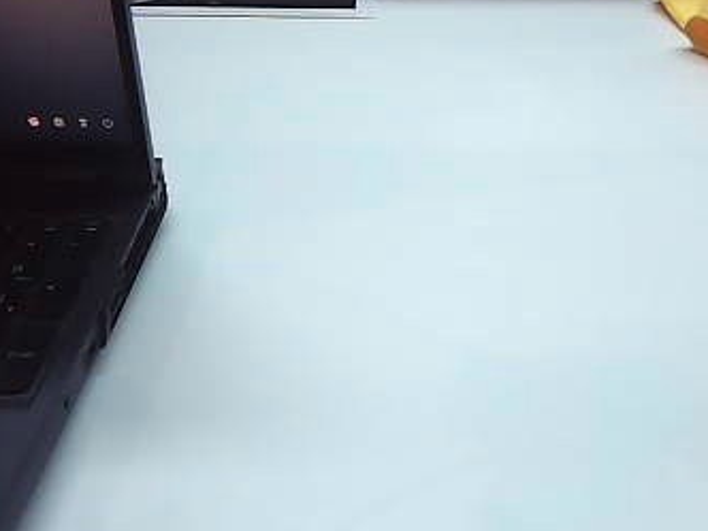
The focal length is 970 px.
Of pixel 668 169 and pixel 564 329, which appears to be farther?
pixel 668 169

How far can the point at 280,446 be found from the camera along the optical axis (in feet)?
1.022

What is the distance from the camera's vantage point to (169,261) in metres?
0.408

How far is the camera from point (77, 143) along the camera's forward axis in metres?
0.408

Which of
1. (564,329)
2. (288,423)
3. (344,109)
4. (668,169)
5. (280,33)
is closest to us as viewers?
(288,423)

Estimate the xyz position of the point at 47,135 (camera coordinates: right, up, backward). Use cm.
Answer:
(-12.4, 5.3, -40.7)

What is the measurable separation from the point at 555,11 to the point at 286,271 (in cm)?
37.3

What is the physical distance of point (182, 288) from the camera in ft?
1.281

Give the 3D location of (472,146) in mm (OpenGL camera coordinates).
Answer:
(61, 62, -496)

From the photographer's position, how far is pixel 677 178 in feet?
1.509

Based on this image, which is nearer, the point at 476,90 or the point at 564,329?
the point at 564,329

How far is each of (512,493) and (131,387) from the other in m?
0.136

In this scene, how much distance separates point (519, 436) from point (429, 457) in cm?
3.1

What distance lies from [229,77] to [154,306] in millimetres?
235

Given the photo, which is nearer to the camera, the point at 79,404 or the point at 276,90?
the point at 79,404

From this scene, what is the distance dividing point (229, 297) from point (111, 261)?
0.150 feet

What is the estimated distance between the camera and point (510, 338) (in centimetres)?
35.6

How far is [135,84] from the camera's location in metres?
0.396

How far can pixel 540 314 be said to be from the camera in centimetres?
36.8

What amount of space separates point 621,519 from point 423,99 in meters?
0.321

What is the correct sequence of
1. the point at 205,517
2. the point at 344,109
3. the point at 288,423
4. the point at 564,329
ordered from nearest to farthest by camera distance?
the point at 205,517 < the point at 288,423 < the point at 564,329 < the point at 344,109

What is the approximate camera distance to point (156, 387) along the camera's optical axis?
13.34 inches

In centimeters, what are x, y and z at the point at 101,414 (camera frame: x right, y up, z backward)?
(-8.3, -4.9, -32.8)
